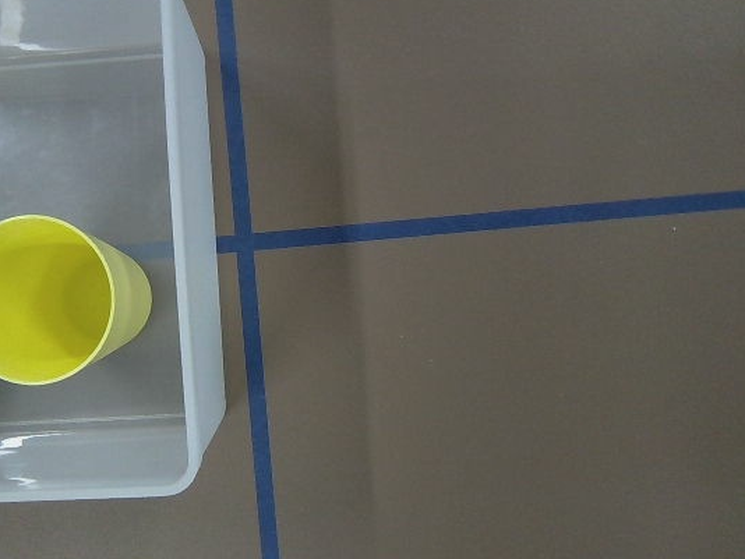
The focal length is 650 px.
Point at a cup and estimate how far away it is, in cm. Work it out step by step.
Location: (32, 300)
Opposite edges: (1, 221), (86, 365)
Apparent size = √((86 - 1)² + (365 - 221)²) = 167 px
Real size ≈ 8.6 cm
Distance = focal length · real size / apparent size = 650 · 8.6 / 167 = 33.5 cm
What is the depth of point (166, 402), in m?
0.37
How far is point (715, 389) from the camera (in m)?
0.36
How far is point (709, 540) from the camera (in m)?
0.36
